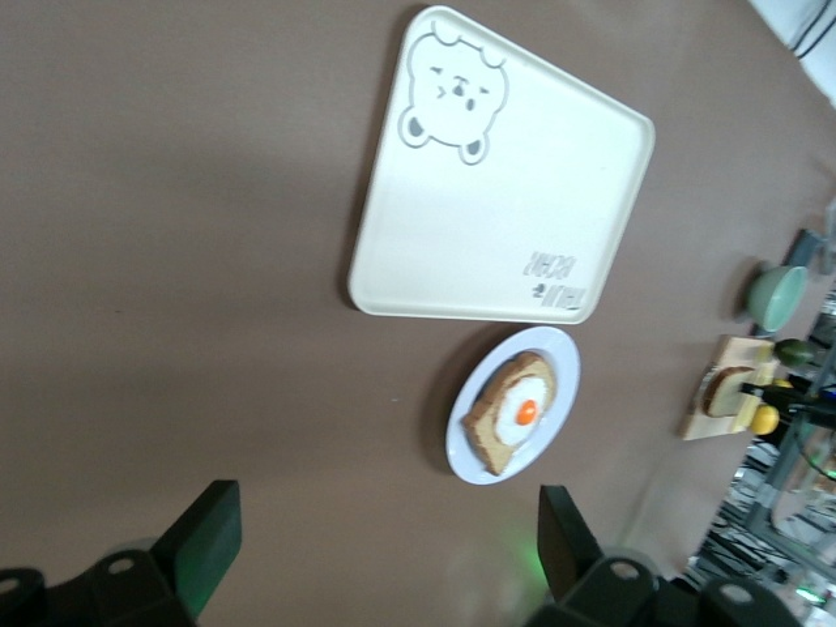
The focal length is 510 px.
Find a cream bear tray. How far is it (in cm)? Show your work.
Pixel: (510, 166)
Opposite edges: (476, 317), (536, 56)
Apparent span = sqrt((536 - 476)^2 + (317 - 56)^2) = 268 px
True span: about 26.9 cm
Distance from the camera = focal length * true span / apparent span = 510 * 26.9 / 268 = 51.2 cm
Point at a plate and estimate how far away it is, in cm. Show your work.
Pixel: (550, 342)
Opposite edges: (464, 478), (562, 332)
Apparent span = sqrt((562 - 464)^2 + (478 - 332)^2) = 176 px
True span: about 21.7 cm
Distance from the camera = focal length * true span / apparent span = 510 * 21.7 / 176 = 62.9 cm
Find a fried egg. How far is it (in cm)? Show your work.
Pixel: (520, 410)
Opposite edges: (503, 441), (537, 377)
Apparent span = sqrt((537 - 503)^2 + (441 - 377)^2) = 72 px
True span: about 8.8 cm
Distance from the camera = focal length * true span / apparent span = 510 * 8.8 / 72 = 62.3 cm
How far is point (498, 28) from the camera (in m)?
0.453
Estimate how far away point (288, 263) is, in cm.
42.1
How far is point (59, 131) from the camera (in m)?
0.305
